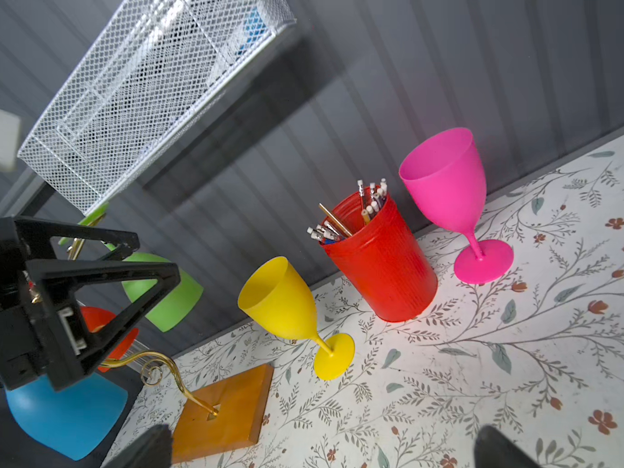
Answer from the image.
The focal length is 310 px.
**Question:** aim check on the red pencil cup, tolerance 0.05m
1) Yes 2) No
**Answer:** 2

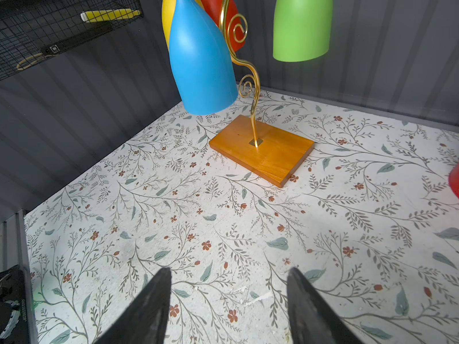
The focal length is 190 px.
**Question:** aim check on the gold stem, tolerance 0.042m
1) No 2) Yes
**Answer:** 1

